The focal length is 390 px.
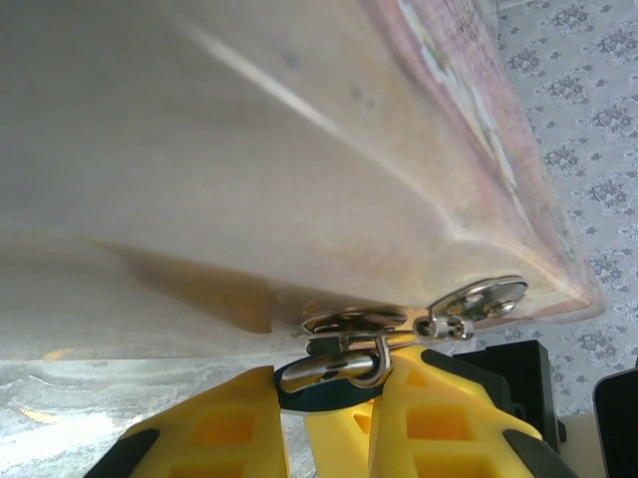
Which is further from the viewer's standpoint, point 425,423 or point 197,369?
point 197,369

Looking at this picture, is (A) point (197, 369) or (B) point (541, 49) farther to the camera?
(B) point (541, 49)

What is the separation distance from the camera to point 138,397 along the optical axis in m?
0.171

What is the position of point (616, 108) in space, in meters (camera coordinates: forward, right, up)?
(0.578, 0.447, 0.196)

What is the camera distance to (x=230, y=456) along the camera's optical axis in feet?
0.190

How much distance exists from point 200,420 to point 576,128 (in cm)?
71.7

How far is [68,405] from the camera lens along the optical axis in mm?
148

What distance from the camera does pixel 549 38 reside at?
63.7 centimetres

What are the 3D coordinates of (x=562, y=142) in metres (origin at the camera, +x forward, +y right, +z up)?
(0.614, 0.390, 0.153)

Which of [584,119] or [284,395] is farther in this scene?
[584,119]

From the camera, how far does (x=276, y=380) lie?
80 millimetres

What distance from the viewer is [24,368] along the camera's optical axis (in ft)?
0.445

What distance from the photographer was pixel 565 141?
2.007ft

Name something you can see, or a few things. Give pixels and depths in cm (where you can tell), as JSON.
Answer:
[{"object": "padlock", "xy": [317, 391]}, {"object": "metal clasp", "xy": [354, 321], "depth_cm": 8.4}, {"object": "silvery shackle", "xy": [346, 365]}]

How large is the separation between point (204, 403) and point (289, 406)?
0.016 meters

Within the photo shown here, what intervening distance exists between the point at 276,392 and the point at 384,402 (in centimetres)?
2.1

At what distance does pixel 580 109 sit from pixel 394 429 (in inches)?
28.05

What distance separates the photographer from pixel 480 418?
6.5 cm
